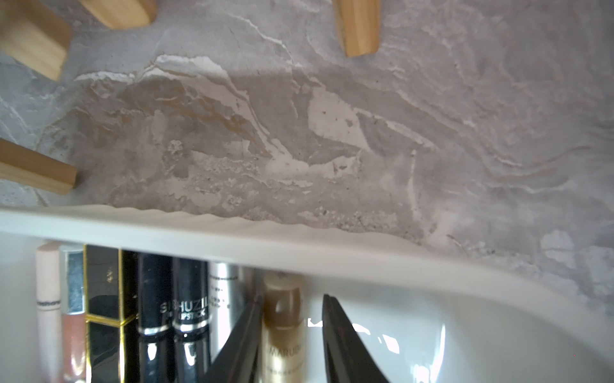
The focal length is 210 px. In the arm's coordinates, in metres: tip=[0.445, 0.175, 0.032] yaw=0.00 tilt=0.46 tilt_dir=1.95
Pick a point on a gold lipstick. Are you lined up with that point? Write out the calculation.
Gold lipstick: pixel (282, 318)
Going straight down, the gripper lands at: (306, 312)
Gap right in the picture ≈ -0.010 m
Gap up in the picture ≈ 0.000 m
Picture right, in the arm's axes = (cos(yaw), sin(yaw)) = (cos(0.00), sin(0.00)) = (1.000, 0.000)
Picture up, in the arm's axes = (-sin(yaw), cos(yaw)) = (0.000, 1.000)
Move = gap right * picture right + gap up * picture up = -0.010 * (1.000, 0.000) + 0.000 * (0.000, 1.000) = (-0.010, 0.000) m
Goal = tip + move = (0.445, 0.175) + (-0.010, 0.000) = (0.435, 0.175) m
Length of the move = sqrt((-0.010)^2 + 0.000^2) = 0.010 m
Lined up (within 0.02 m)? 0.010 < 0.02, so yes
